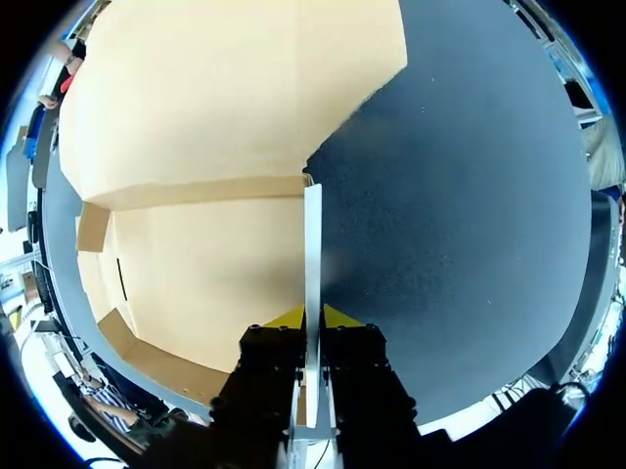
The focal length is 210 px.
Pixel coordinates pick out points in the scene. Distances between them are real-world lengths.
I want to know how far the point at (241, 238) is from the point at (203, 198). approx. 4 centimetres
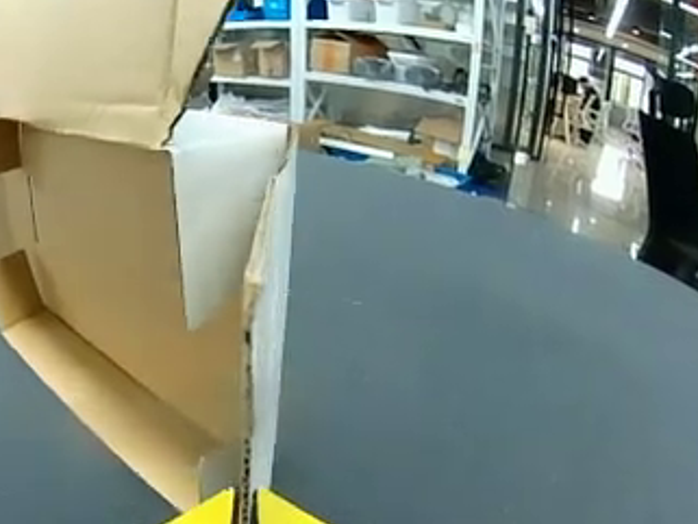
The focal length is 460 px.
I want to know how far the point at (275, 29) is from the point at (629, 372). approx. 320 centimetres
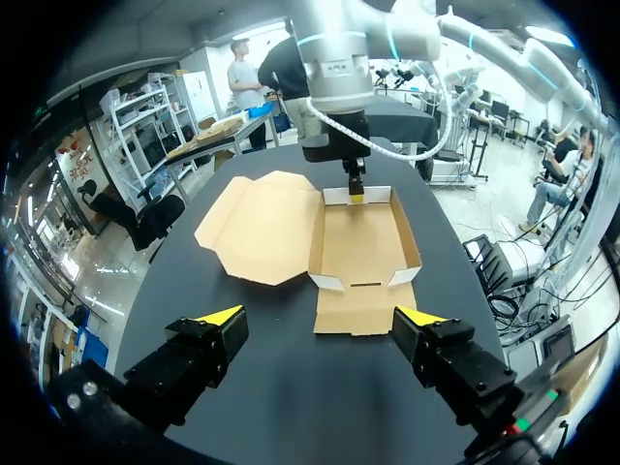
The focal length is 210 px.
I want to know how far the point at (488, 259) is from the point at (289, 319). approx. 129 centimetres
